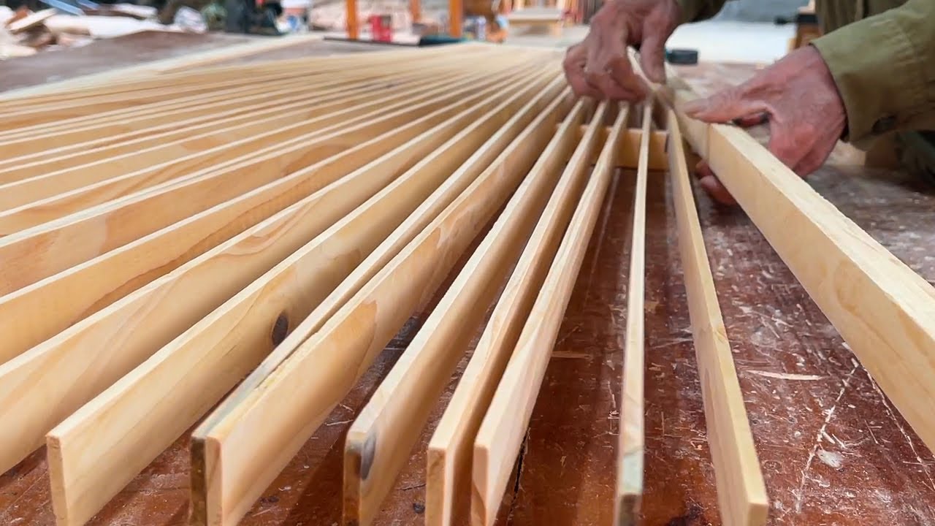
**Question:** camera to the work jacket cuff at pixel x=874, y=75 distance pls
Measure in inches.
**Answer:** 35.1 in.

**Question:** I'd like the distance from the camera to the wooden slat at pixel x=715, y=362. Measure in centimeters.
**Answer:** 61.9 cm.

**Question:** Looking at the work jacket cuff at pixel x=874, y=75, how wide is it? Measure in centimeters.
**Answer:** 10.3 cm.

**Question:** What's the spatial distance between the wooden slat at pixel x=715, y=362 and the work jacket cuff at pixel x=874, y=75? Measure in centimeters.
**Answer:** 41.4 cm.

